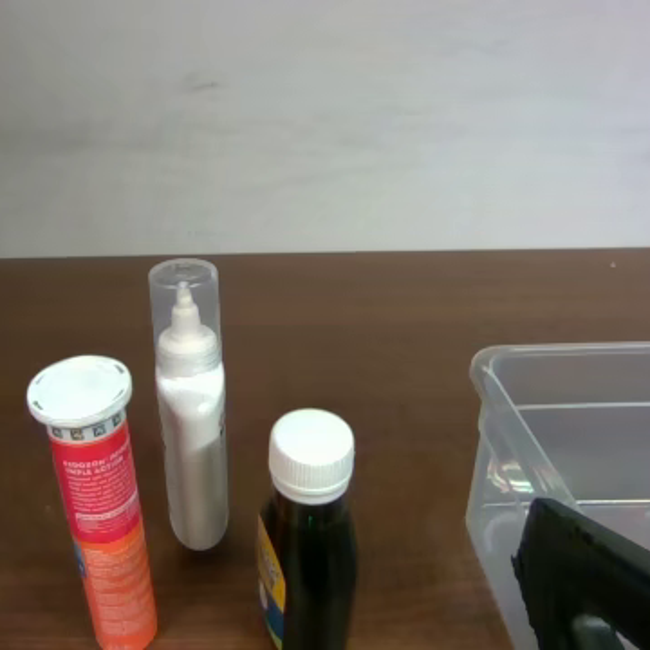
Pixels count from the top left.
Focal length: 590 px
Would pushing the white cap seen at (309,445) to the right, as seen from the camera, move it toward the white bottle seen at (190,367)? no
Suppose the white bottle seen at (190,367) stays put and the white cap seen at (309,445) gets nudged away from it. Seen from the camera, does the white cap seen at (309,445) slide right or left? right
